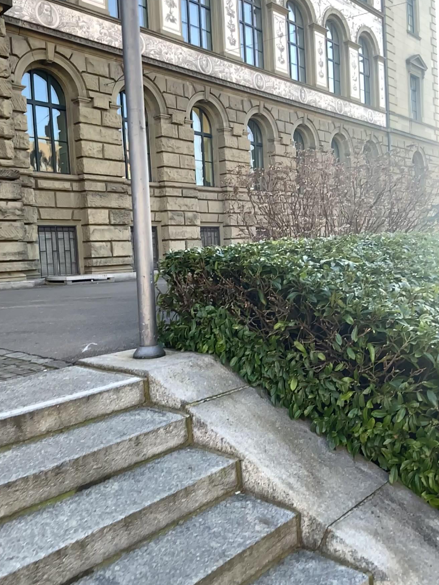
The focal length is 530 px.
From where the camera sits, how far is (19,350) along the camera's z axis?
3792 millimetres

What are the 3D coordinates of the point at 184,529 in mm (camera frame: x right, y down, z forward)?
(-141, 957, 2165)

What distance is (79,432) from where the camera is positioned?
8.23ft

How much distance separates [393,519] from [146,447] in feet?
3.80

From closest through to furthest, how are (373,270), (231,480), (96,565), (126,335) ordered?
(96,565), (231,480), (373,270), (126,335)

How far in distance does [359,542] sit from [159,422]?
1041mm

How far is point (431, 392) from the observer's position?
2.50 meters

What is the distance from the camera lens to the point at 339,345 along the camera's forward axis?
9.32 feet

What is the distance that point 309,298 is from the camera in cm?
295

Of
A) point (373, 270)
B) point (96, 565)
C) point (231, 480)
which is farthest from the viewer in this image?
point (373, 270)

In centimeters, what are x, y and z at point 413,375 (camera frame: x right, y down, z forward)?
(93, 40, 256)

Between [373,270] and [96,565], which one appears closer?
[96,565]

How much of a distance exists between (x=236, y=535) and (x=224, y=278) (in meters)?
1.71

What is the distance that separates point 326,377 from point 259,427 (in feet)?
1.48

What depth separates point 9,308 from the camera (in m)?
4.93

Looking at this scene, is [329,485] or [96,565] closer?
[96,565]

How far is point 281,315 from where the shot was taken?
3090mm

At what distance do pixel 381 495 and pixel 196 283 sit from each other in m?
1.72

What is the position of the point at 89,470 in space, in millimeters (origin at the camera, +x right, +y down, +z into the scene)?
(-562, 769, 2318)

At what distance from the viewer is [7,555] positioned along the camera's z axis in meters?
1.79

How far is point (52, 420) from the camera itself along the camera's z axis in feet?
8.37

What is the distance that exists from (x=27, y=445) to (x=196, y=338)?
1.39 meters
